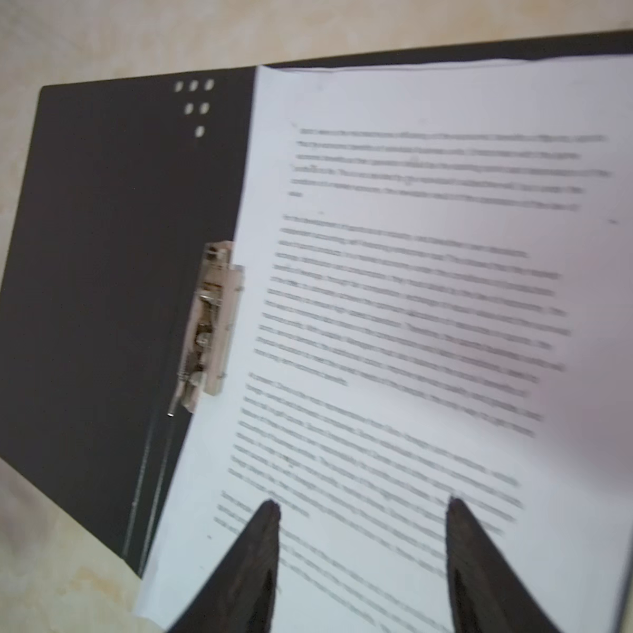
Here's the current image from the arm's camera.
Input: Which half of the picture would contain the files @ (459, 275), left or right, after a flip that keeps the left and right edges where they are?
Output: right
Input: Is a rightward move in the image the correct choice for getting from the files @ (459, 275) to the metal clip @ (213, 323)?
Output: no
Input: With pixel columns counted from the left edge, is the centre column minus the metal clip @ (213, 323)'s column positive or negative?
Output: positive
